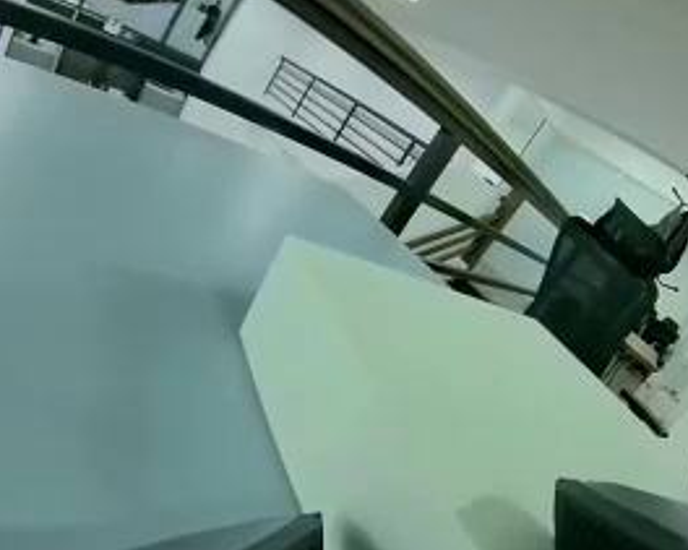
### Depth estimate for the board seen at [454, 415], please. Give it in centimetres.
Approximately 13.4 cm

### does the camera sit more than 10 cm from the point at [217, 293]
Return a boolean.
True

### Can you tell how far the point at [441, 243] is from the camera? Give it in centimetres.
Approximately 378.7 cm

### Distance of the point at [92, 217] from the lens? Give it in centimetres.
Approximately 23.1 cm

